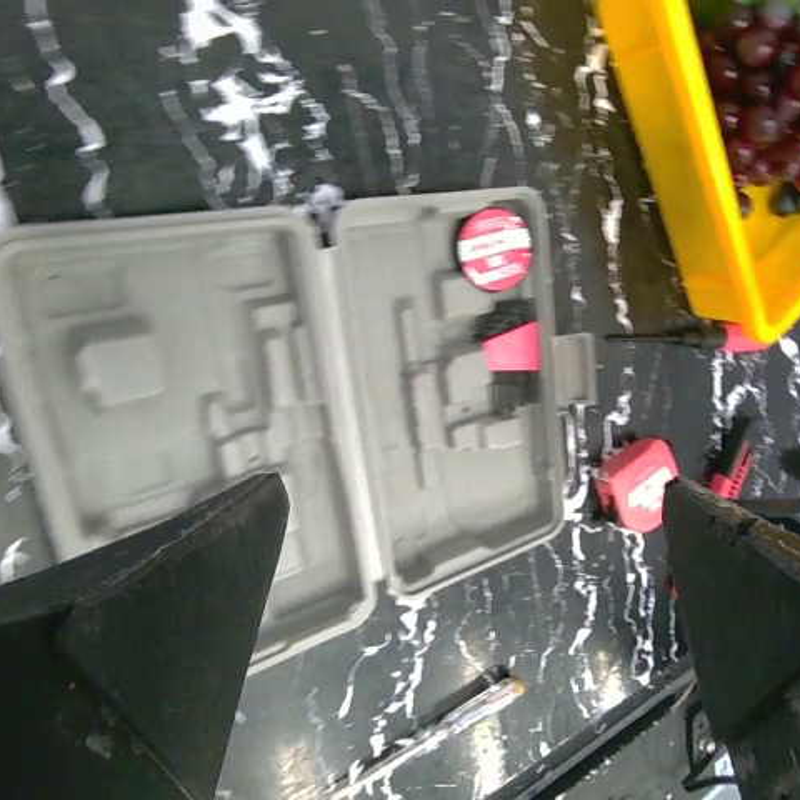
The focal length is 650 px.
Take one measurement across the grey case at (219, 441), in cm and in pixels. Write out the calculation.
True span ≈ 25.6 cm
Edge pixels: (28, 456), (556, 415)
Span in pixels = √((556 − 28)² + (456 − 415)²) = 530 px
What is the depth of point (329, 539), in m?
0.320
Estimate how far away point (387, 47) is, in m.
0.309
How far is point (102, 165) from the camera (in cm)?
25.1
